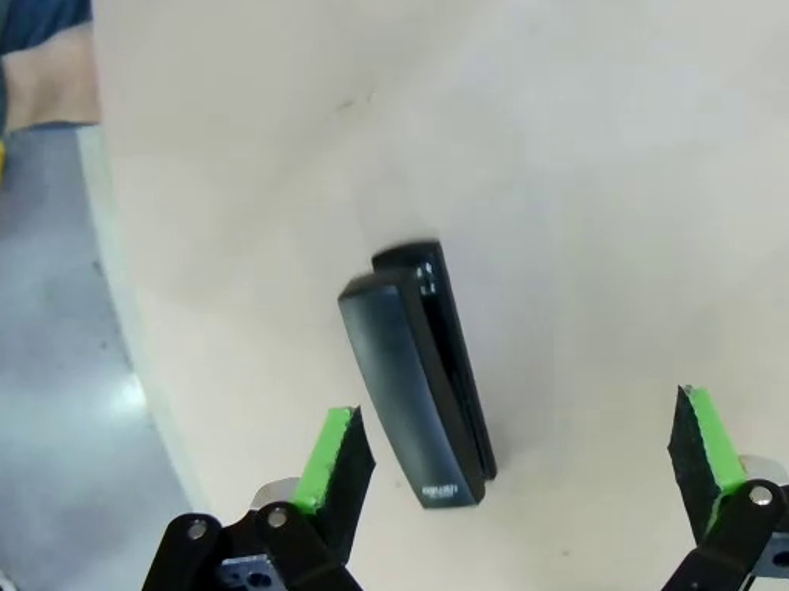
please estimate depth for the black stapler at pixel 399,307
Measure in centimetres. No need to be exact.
21
